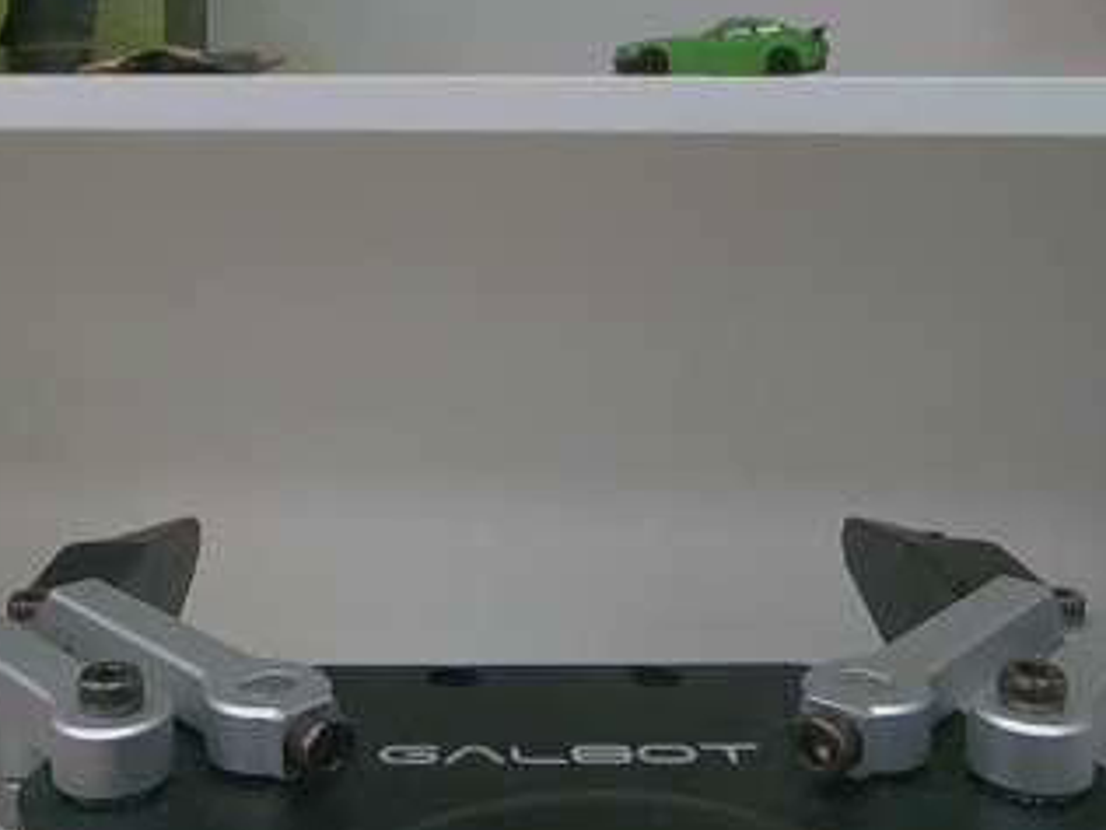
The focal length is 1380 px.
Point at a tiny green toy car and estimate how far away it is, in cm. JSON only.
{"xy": [740, 43], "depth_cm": 52.5}
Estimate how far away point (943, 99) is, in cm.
42.9
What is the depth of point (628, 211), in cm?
68.4
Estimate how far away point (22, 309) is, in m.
0.724
